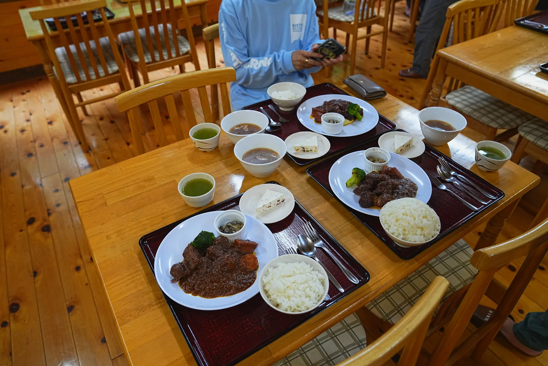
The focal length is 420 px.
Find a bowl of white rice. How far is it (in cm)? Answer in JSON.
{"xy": [293, 284], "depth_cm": 74.4}
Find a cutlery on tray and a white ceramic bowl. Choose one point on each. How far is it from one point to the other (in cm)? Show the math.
Cutlery on tray: at (323, 245), depth ~ 84.1 cm
White ceramic bowl: at (293, 260), depth ~ 77.9 cm
Difference in the image plane ~ 6.5 cm
Depth difference = 84.1 - 77.9 = 6.2 cm
Total distance = sqrt(difference in the image plane**2 + depth difference**2) = sqrt(6.5**2 + 6.2**2) = 9.0 cm
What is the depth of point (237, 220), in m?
0.871
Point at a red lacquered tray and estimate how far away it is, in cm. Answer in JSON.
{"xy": [436, 202], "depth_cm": 93.4}
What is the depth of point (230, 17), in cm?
139.7
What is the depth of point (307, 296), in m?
0.735
